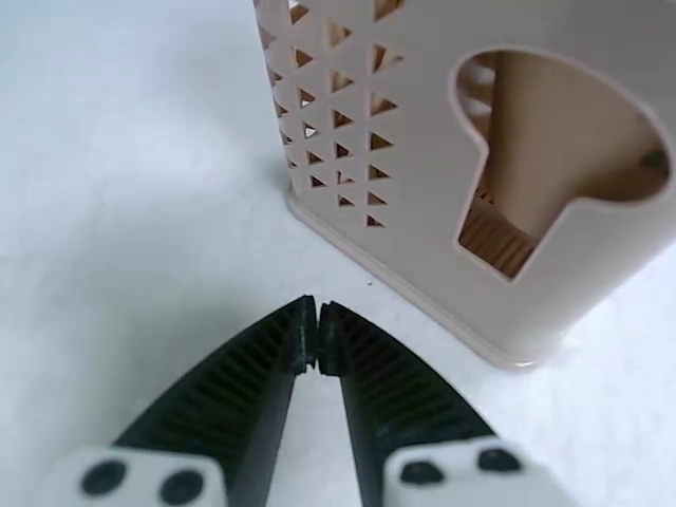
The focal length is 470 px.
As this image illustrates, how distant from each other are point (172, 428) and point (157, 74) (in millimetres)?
272

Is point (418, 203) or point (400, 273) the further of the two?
point (400, 273)

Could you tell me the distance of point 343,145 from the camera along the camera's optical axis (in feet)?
0.531

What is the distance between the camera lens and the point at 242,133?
0.273 m

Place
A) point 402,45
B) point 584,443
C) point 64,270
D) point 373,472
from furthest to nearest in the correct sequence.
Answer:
point 64,270 > point 584,443 > point 402,45 > point 373,472

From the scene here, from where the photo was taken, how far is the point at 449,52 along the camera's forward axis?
10.8cm

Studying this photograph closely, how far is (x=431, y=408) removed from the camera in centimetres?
9.2

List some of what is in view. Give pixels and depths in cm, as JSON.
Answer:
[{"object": "basket", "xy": [423, 158], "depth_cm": 14.2}, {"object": "white table", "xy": [128, 158], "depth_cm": 26.3}]

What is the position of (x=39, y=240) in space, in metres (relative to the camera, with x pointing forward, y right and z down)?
(0.236, -0.153, -0.007)

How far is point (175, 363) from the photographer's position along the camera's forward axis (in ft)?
0.669

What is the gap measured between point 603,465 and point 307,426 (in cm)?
11.4

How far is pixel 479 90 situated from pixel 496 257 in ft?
0.206

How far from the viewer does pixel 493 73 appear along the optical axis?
0.115m

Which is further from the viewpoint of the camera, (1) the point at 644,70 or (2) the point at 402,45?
(2) the point at 402,45

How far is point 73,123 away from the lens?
278mm

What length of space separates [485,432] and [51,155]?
0.903 feet

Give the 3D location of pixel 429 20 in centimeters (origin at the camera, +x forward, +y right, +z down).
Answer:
(10.5, 1.7, -5.1)

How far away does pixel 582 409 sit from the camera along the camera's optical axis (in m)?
0.193
